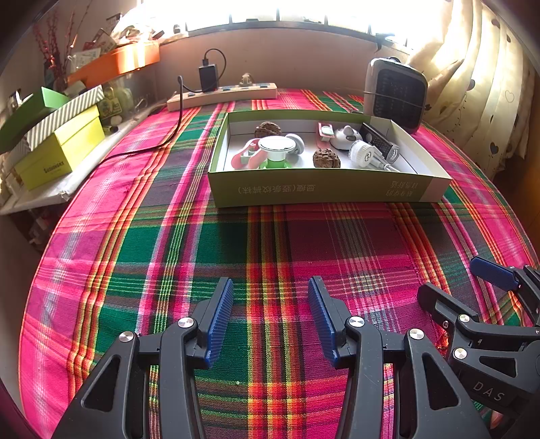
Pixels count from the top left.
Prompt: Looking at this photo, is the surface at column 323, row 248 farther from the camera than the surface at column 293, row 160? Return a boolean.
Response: False

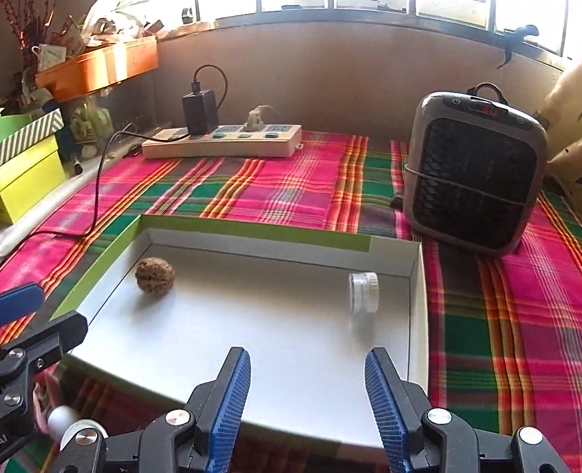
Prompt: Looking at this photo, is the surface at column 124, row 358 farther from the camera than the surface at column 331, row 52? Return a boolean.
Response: False

